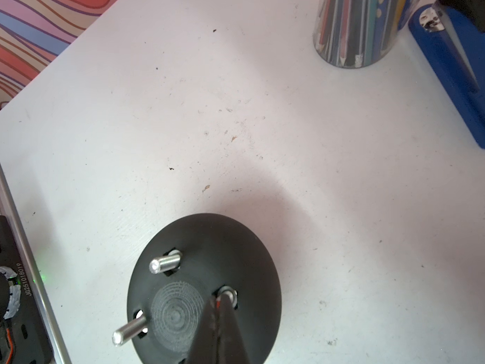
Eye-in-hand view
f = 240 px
Distance and direction, both horizontal and vertical, from the gripper's aim to the blue stapler near (x=484, y=84)? A rough figure will do.
0.23 meters to the right; 0.06 meters up.
I need the distance from the fingertips to the protruding screws near (x=164, y=263). A rough figure will do.
Around 0.06 meters.
How far does the TCP still need to travel forward to reach the level of the blue stapler near (x=484, y=84)? A rough figure will do.
Around 0.15 meters.
